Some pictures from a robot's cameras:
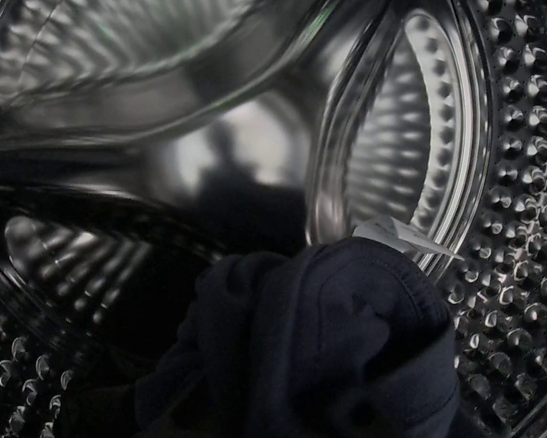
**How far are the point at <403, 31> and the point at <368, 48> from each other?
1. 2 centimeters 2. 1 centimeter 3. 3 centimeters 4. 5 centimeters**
4. 5 centimeters

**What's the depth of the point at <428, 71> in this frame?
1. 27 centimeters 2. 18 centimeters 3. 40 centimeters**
2. 18 centimeters

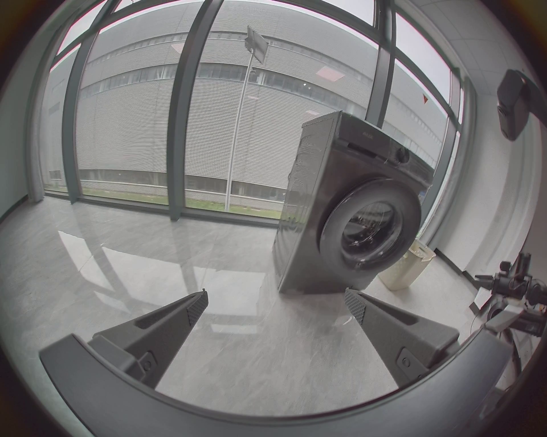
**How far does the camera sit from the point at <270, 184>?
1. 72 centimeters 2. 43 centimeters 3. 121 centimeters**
3. 121 centimeters

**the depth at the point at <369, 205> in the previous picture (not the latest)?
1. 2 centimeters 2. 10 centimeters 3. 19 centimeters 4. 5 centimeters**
3. 19 centimeters

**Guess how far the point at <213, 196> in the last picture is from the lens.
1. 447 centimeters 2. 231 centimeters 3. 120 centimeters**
3. 120 centimeters

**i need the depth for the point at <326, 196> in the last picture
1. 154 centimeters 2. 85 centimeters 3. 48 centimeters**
3. 48 centimeters

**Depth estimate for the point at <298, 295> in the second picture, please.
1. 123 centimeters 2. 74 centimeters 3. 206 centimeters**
2. 74 centimeters

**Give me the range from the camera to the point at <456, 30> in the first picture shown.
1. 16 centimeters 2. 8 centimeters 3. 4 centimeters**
1. 16 centimeters

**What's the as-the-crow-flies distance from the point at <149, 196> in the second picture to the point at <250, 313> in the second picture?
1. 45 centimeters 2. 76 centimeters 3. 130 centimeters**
3. 130 centimeters

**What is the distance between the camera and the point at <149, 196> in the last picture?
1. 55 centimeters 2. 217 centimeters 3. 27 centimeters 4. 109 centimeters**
4. 109 centimeters

